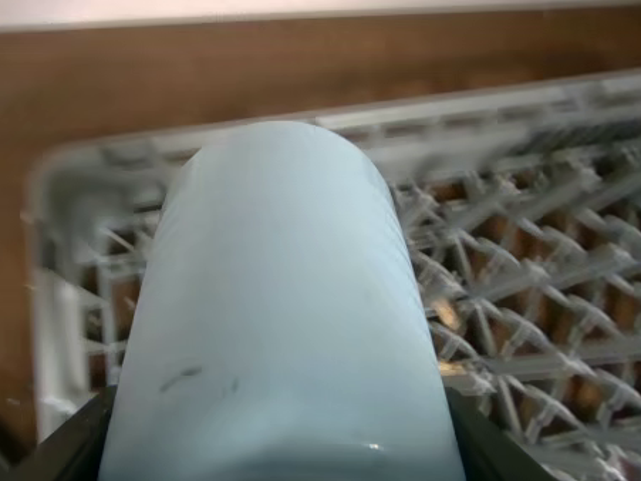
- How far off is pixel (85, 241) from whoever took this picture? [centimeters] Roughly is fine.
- roughly 29 cm
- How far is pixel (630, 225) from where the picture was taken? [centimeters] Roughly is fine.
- roughly 39 cm
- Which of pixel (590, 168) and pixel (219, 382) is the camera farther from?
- pixel (590, 168)
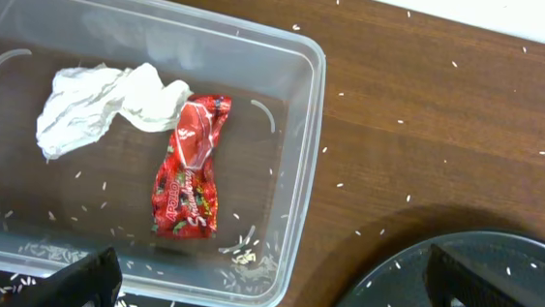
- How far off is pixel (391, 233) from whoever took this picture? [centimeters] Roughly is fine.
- roughly 30 cm
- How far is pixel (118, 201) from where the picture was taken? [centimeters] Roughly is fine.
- roughly 29 cm
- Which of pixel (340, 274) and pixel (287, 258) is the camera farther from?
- pixel (340, 274)
